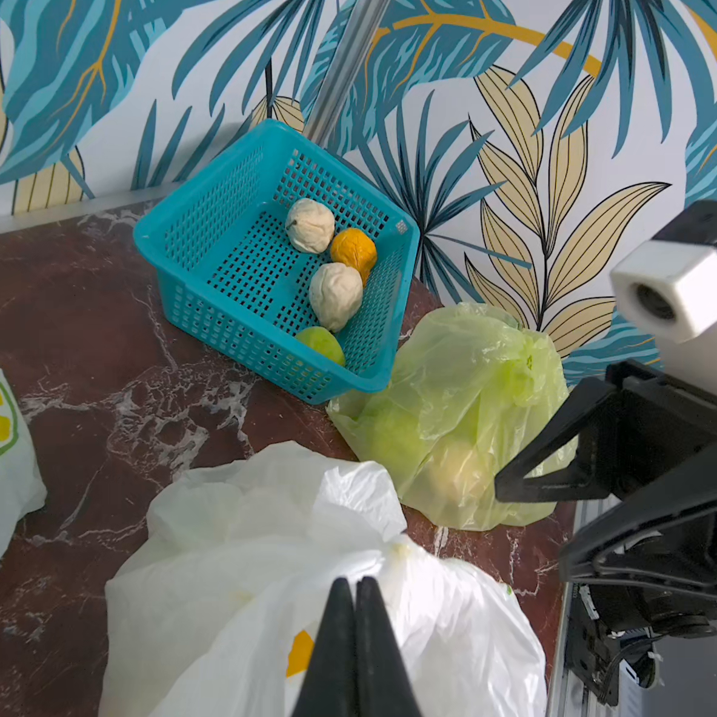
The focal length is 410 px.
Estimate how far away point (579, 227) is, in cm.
63.0
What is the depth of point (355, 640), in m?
0.074
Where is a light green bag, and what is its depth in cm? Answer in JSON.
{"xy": [473, 395], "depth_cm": 41.8}
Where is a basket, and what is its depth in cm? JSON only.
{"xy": [235, 274], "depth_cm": 52.3}
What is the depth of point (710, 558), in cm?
17.1
